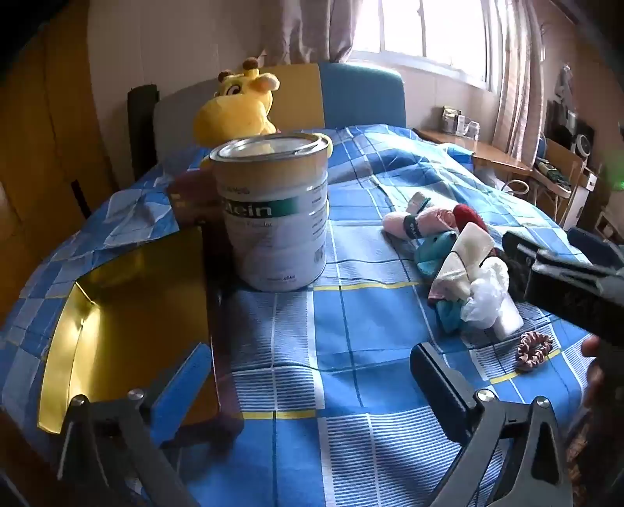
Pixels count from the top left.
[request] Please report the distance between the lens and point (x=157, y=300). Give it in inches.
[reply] About 11 in
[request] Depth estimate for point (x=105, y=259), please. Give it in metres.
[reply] About 0.37 m
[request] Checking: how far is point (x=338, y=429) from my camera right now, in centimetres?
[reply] About 16 cm
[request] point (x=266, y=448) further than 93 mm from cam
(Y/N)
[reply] Y
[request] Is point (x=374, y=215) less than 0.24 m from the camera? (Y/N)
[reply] N
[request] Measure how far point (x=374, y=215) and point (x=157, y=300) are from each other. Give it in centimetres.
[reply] About 38 cm
